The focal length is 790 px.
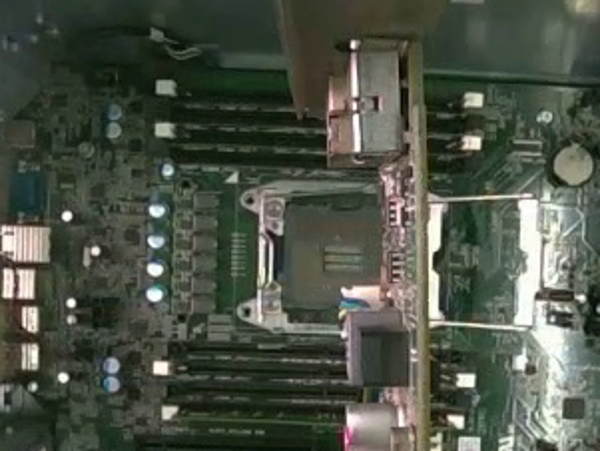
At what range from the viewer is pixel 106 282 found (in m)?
0.394

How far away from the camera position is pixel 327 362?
1.272 feet

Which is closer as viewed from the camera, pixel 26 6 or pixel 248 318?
pixel 26 6

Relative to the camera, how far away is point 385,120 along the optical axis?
128mm

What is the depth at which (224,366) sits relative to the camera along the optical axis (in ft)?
1.273

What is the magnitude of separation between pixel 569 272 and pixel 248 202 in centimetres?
16.4

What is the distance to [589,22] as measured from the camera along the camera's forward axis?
0.291 m

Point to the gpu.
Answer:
(389,234)

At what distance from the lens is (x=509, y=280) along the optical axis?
390mm

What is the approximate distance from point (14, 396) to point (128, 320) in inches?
2.56

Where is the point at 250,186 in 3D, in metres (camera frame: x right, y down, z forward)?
(-0.024, -0.019, 0.396)

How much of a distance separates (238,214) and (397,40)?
27.2cm

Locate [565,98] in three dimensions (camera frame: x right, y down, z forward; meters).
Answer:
(0.132, -0.063, 0.397)

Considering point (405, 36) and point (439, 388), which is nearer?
point (405, 36)

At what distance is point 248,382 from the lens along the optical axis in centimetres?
38.7

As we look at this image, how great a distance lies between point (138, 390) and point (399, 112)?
11.64 inches

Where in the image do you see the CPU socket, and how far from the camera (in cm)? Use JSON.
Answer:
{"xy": [296, 254], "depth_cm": 39.2}

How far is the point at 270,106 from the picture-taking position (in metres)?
0.397
